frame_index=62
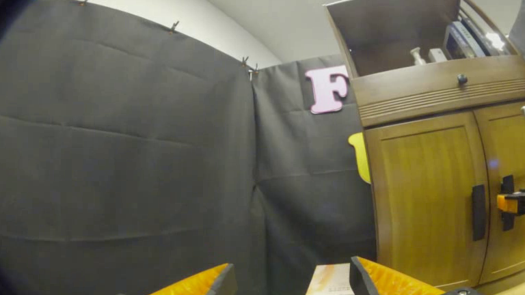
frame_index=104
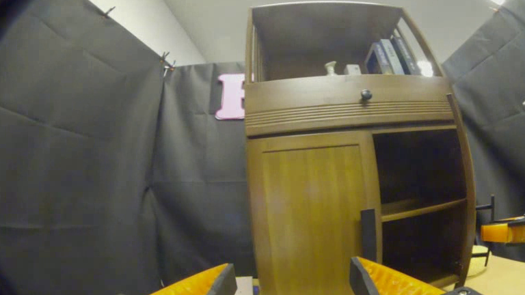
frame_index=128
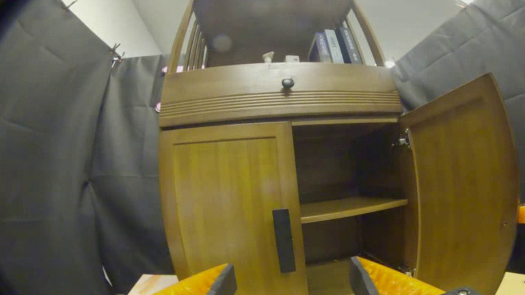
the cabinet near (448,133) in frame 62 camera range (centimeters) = 30.4
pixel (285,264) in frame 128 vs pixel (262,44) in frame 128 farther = pixel (262,44) in frame 128
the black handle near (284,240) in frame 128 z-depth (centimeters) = 37.9
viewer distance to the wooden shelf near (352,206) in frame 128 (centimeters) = 48.4
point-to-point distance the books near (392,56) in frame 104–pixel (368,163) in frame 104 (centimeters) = 44.6
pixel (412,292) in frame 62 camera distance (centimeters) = 6.5
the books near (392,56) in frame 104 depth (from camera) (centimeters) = 55.5
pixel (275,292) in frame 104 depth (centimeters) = 39.1
